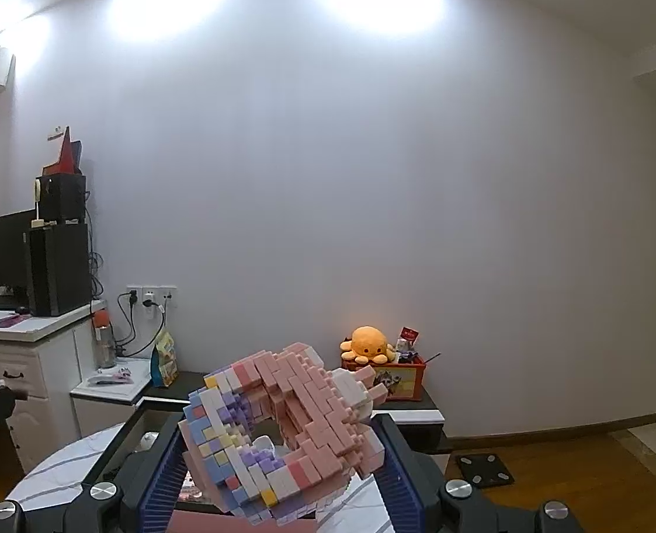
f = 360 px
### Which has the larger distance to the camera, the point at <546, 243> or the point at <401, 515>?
The point at <546, 243>

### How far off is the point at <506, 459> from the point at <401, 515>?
6.3 ft

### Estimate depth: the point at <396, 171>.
4.8 ft

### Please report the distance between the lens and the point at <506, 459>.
4.9 ft

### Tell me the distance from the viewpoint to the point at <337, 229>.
4.9 ft

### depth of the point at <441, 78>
4.8 ft

